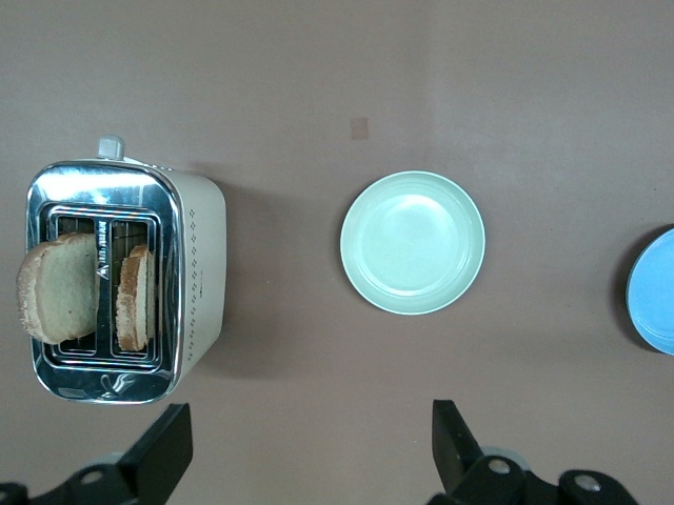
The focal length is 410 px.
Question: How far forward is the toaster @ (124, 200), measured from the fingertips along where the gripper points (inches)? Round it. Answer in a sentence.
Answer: The fingertips would draw even with the toaster @ (124, 200) after a forward move of 9 in.

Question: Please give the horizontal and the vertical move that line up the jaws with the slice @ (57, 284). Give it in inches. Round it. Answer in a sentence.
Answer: The horizontal and vertical correction to target the slice @ (57, 284) is 10 in left and 1 in up.

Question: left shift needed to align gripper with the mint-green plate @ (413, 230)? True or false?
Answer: false

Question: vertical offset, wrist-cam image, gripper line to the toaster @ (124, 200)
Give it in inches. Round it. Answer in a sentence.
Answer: The gripper's vertical error to the toaster @ (124, 200), expressed in its own frame, is 4 in up.

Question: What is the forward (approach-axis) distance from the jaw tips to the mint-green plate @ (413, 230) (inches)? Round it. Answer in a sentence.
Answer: Along where the gripper points, the separation between its tips and the mint-green plate @ (413, 230) is 16 in.

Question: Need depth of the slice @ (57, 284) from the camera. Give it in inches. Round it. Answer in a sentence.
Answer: The distance between the camera and the slice @ (57, 284) comes out to 15 in.

